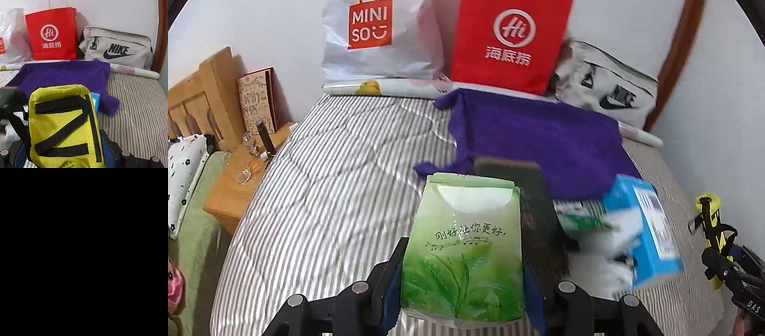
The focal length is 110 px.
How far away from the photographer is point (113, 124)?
0.850 ft

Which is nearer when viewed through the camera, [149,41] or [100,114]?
[100,114]

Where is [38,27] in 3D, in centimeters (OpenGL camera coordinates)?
(-20.0, 27.8, -44.8)

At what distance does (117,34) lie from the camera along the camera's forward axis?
454 mm

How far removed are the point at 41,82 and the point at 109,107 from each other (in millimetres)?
260

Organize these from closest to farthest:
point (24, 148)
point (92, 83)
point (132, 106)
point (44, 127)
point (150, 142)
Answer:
point (24, 148), point (44, 127), point (150, 142), point (132, 106), point (92, 83)

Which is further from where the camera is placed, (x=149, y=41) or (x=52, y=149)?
(x=149, y=41)

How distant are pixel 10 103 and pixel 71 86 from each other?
221 mm

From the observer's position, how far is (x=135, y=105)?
318 millimetres

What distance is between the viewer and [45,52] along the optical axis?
52.4 cm

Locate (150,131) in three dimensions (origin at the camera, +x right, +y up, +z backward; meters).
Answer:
(0.186, -0.114, -0.241)

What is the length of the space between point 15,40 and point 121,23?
1.824ft

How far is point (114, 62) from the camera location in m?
0.474

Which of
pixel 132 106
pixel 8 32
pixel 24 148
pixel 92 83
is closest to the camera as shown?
pixel 24 148

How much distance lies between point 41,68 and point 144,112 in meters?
0.432

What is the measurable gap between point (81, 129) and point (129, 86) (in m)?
0.349

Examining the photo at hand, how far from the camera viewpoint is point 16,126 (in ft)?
0.269

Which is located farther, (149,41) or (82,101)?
(149,41)

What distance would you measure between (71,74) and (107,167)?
378 millimetres

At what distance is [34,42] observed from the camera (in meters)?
0.497

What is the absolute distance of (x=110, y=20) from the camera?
52.2 cm

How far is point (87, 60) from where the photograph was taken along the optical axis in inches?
20.35

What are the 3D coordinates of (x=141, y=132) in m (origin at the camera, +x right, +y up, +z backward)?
(0.156, -0.116, -0.241)
